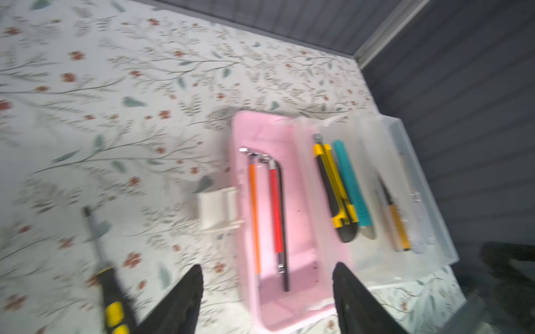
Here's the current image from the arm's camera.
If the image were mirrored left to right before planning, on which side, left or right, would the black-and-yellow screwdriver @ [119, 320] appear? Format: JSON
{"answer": "right"}
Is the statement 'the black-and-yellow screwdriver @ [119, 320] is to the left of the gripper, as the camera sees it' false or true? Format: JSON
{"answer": "true"}
